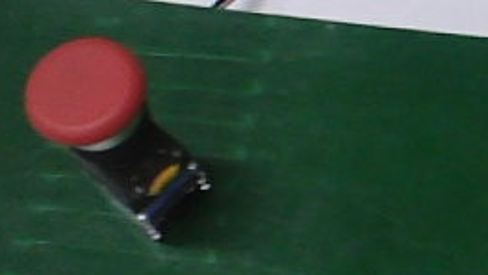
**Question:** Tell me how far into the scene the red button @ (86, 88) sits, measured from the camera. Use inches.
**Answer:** 11 in

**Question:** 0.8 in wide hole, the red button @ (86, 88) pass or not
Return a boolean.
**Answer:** False

